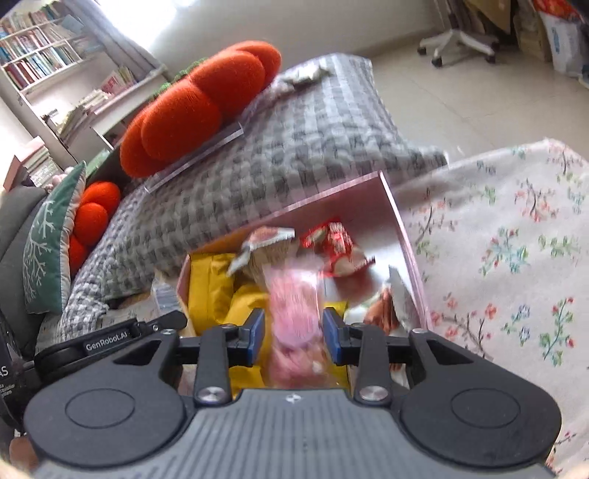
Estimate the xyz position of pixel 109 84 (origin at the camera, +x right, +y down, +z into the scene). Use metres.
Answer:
(-1.362, -1.245, 1.430)

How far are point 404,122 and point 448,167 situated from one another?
33.64 inches

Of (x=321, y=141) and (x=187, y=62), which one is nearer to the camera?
(x=321, y=141)

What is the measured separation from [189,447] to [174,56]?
2286 millimetres

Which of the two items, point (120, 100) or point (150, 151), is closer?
point (150, 151)

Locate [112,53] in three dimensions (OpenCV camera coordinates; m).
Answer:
(-1.392, -1.524, 1.355)

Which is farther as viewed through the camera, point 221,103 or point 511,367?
point 221,103

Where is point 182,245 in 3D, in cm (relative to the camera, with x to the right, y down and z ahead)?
(-15.5, -0.8, 37.0)

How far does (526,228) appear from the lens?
174mm

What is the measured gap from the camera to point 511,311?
0.491 ft

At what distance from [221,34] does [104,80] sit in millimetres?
946

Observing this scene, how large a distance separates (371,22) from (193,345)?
223.3 cm

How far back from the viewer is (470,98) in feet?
2.72

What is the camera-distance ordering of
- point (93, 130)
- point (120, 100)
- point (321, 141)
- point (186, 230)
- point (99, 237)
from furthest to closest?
point (120, 100) → point (93, 130) → point (99, 237) → point (186, 230) → point (321, 141)

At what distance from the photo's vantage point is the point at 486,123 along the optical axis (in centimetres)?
71.0

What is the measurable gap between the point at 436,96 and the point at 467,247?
111.2 cm

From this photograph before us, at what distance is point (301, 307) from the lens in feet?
0.54

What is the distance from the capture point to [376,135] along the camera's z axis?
0.28 m

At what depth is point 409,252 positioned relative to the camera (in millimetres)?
176

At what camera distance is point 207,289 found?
0.893ft

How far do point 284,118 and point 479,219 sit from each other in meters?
0.30

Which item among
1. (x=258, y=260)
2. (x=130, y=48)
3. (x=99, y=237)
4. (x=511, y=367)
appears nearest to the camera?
(x=511, y=367)

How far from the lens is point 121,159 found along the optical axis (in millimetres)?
435
